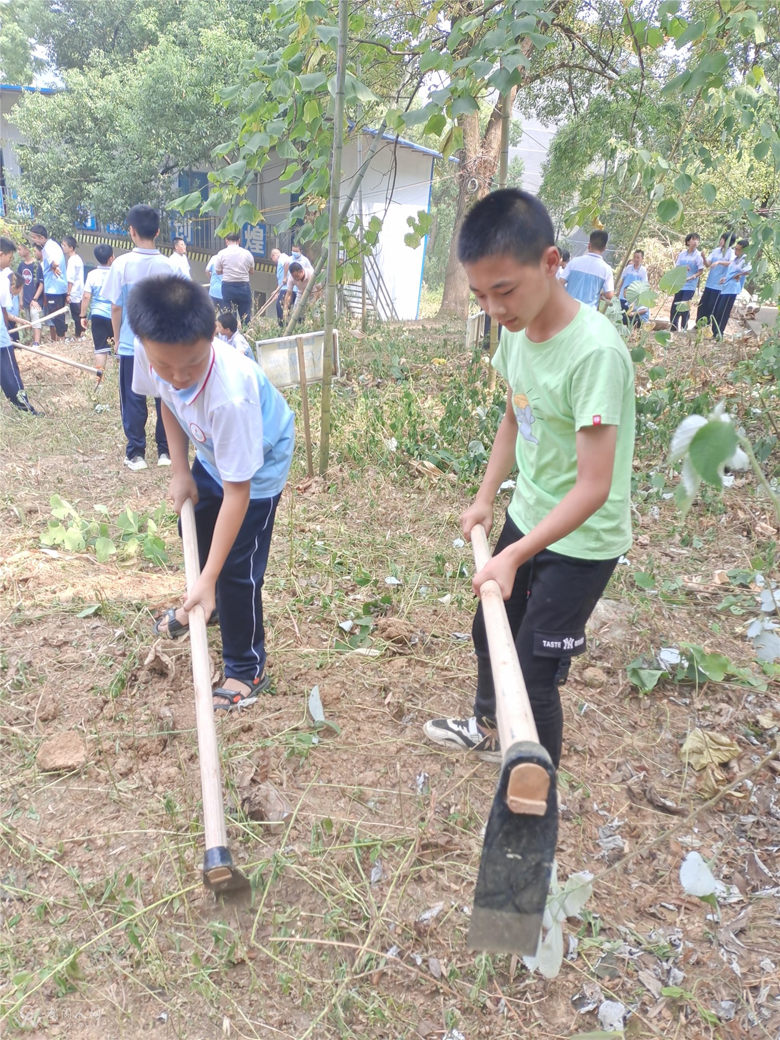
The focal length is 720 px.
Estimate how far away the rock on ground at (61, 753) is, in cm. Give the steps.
Endpoints: (36, 753), (87, 753)
True span: about 16.1 cm
Apparent span = 87 - 36 = 51 px
Depth = focal length * true span / apparent span = 720 * 16.1 / 51 = 227.3 cm
